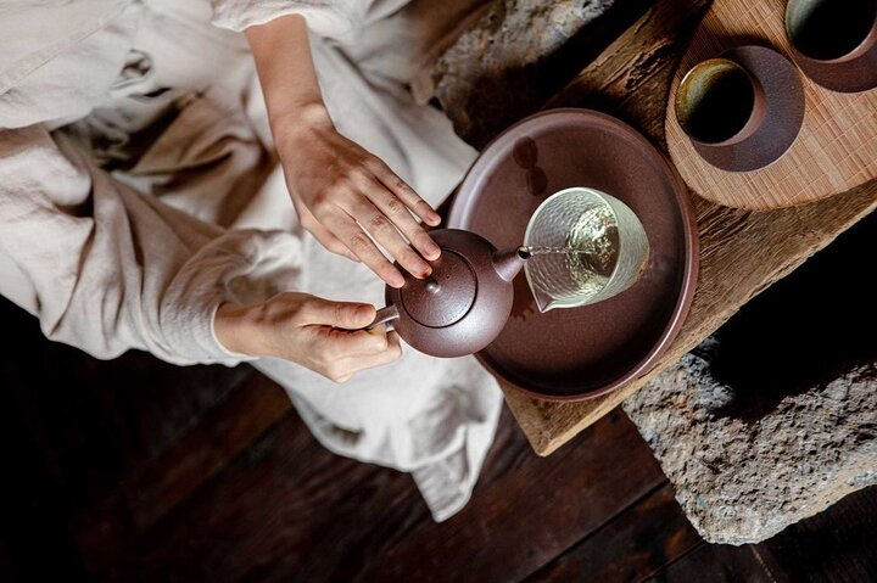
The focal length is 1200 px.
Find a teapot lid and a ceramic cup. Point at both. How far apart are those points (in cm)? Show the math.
Teapot lid: at (441, 292), depth ~ 95.7 cm
Ceramic cup: at (719, 104), depth ~ 99.4 cm
Difference in the image plane ~ 27.8 cm
Depth difference = 99.4 - 95.7 = 3.7 cm
Straight-line distance = sqrt(difference in the image plane**2 + depth difference**2) = sqrt(27.8**2 + 3.7**2) = 28.0 cm
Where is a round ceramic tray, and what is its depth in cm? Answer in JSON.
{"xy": [616, 319], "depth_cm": 107.3}
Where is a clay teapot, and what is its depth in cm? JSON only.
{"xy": [456, 297], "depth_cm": 96.1}
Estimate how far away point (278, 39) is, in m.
1.102
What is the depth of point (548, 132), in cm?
111.1
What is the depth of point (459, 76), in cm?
122.6
